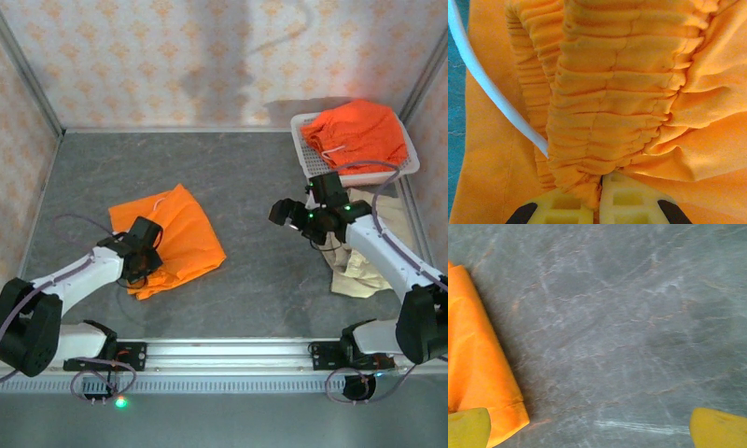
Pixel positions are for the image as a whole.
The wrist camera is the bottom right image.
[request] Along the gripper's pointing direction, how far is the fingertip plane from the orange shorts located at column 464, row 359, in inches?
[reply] 7.0 in
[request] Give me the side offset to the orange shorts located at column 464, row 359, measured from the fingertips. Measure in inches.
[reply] 7.1 in left
